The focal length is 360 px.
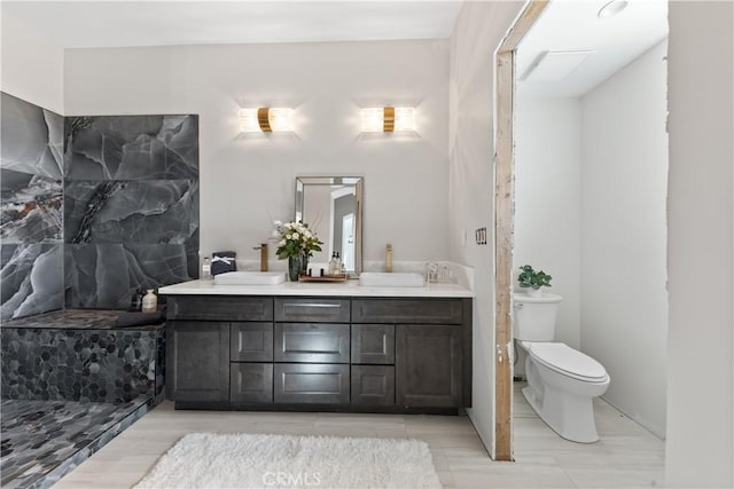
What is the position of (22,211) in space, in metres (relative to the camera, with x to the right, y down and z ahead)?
(-2.54, -0.25, 2.62)

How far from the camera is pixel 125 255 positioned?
2.90m

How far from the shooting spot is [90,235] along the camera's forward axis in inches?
114

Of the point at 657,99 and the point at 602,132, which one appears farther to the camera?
the point at 602,132

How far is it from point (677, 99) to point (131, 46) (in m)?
3.61

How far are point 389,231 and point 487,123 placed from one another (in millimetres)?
1191

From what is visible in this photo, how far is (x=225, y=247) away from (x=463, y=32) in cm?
237

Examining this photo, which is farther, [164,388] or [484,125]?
[164,388]

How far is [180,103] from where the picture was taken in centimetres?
289

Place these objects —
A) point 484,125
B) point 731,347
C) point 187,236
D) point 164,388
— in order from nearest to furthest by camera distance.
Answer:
point 731,347, point 484,125, point 164,388, point 187,236

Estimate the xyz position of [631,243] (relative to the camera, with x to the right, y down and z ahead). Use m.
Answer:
(1.73, -0.01, 2.33)

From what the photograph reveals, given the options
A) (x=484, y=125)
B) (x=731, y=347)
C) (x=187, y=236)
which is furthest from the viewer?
(x=187, y=236)

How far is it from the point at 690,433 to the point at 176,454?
2124mm

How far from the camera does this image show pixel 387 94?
9.29ft

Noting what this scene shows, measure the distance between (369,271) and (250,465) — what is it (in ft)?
4.97

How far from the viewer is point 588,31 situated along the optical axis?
2141 mm

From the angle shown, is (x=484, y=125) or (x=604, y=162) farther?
(x=604, y=162)

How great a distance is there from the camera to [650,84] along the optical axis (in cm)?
219

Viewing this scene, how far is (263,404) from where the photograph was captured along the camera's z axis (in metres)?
2.37

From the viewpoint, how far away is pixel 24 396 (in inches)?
93.4

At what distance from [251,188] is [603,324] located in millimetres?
2877

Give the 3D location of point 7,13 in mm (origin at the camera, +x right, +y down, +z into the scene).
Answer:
(-2544, -1639, 2518)

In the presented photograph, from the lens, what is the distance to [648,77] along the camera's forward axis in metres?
2.21
